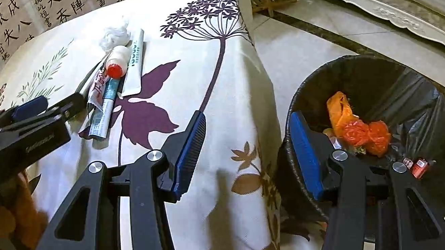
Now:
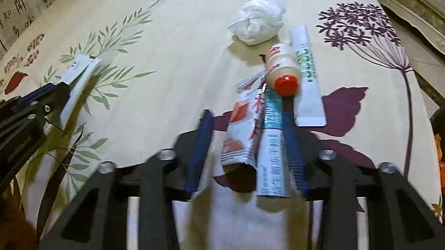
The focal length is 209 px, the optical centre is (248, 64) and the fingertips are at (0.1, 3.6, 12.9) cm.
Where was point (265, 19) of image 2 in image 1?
[113, 33]
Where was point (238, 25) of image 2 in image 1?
[101, 42]
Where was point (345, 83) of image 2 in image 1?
[164, 61]
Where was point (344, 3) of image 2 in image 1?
[194, 0]
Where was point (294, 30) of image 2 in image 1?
[135, 34]
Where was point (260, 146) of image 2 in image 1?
[95, 110]
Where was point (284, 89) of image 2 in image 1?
[113, 74]
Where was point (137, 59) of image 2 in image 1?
[57, 80]
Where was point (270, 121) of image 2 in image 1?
[104, 95]
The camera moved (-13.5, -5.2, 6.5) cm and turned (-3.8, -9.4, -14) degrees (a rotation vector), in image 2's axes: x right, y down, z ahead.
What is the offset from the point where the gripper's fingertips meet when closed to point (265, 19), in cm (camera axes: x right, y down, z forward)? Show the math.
Same point in image 1: (113, 33)
Lens distortion: too large to triangulate
Estimated depth ≈ 18.4 cm
Right of the camera = (x - centre x) × depth / focal length = (265 - 248) × 18.4 / 209 = 1.5 cm
Down from the camera = (y - centre y) × depth / focal length = (19 - 64) × 18.4 / 209 = -4.0 cm
Offset = (right, down, depth) - fingertips = (1.5, -4.0, 18.4) - (0.1, 3.6, 12.9) = (1.4, -7.6, 5.5) cm
Between the fingers? no
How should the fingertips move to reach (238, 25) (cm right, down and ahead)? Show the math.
Same point in image 1: (101, 42)
Lens distortion: too large to triangulate
Estimated depth ≈ 19.0 cm
Right of the camera = (x - centre x) × depth / focal length = (238 - 248) × 19.0 / 209 = -0.9 cm
Down from the camera = (y - centre y) × depth / focal length = (25 - 64) × 19.0 / 209 = -3.5 cm
Offset = (right, down, depth) - fingertips = (-0.9, -3.5, 19.0) - (0.1, 3.6, 12.9) = (-1.0, -7.1, 6.1) cm
Between the fingers? no
